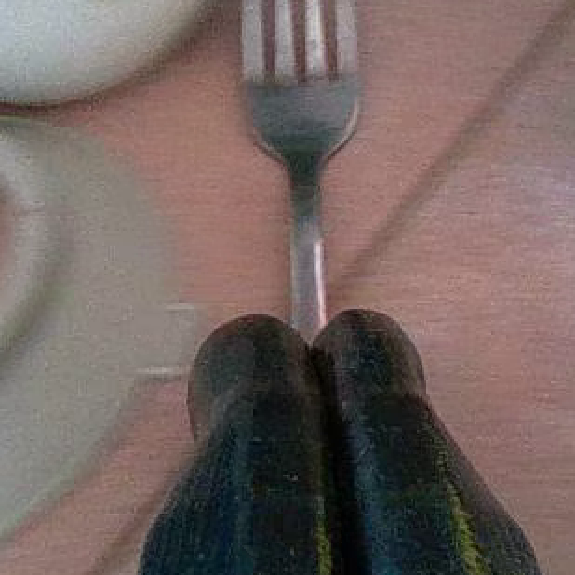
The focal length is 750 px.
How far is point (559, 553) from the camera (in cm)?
9.8
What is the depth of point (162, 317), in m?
0.123
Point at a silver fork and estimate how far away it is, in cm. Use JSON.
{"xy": [300, 105], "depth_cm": 14.8}
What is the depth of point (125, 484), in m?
0.109
